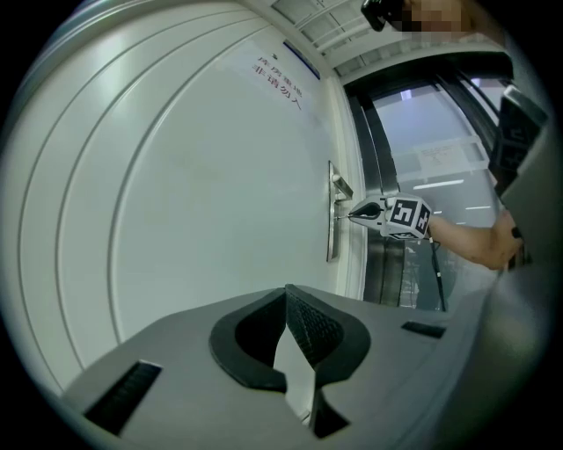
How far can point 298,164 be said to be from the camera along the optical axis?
305 millimetres

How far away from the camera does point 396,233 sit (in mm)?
232

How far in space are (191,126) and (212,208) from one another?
0.420 feet

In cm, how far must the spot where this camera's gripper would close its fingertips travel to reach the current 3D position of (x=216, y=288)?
12.0

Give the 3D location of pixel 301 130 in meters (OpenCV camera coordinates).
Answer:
(0.049, -0.261, 0.326)

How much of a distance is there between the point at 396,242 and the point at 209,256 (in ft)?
2.83

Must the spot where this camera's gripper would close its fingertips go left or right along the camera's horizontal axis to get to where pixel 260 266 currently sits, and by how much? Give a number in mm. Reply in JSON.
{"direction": "left", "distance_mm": 47}

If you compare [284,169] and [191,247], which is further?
[284,169]

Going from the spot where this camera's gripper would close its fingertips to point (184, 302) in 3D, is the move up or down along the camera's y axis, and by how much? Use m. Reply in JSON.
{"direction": "down", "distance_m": 0.048}

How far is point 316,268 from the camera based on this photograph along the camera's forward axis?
331 millimetres

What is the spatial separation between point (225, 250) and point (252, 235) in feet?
0.17

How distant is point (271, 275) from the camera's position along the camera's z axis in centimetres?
23.0

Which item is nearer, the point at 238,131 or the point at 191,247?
the point at 191,247

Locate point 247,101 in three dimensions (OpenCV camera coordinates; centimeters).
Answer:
(-7.3, -24.7, 20.7)

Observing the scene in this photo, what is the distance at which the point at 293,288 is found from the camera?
97mm

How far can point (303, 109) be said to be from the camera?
348mm

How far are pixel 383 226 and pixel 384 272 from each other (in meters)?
0.54

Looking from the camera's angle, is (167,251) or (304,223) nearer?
(167,251)

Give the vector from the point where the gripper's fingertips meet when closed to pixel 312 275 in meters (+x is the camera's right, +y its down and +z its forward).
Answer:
(0.065, 0.079, 0.207)

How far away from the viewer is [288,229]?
0.882 ft

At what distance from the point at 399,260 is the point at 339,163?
2.035 feet

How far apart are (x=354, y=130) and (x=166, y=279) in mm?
882

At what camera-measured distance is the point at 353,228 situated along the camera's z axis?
44.1cm

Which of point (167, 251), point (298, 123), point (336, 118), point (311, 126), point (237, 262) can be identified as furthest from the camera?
point (336, 118)

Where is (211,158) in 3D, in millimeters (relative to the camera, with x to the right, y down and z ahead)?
(-104, -93, 166)

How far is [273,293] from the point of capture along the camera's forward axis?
0.307 feet

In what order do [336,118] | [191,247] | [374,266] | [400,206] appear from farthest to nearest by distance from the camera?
1. [374,266]
2. [336,118]
3. [400,206]
4. [191,247]
